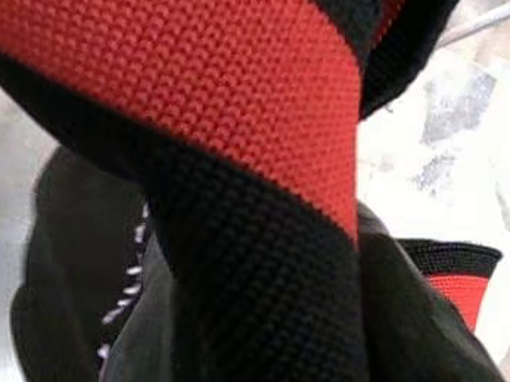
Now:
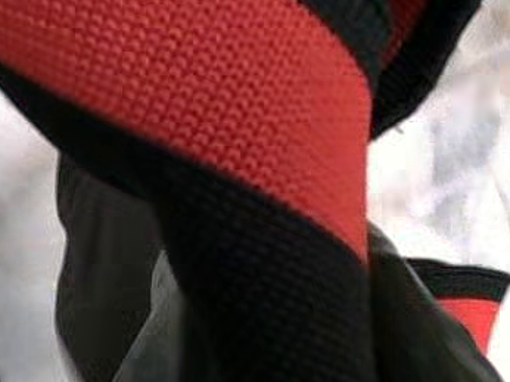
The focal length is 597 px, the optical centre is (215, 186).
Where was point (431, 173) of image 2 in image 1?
[421, 132]
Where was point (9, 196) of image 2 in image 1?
out of view
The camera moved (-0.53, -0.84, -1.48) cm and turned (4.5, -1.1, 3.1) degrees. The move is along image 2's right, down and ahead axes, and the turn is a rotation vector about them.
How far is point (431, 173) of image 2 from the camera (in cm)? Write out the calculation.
Match in image 1: (421, 132)
Lens distortion: small
Without the rotation = (421, 132) rotated by (-4.5, 1.1, -3.1) degrees = (431, 167)
Parallax in y = 167 − 173 = -6 px, too small to triangulate
Estimated depth ≈ 99.7 cm
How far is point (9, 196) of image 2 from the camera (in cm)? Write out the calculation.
Match in image 1: out of view, so can't triangulate
Estimated depth ≈ 81.4 cm
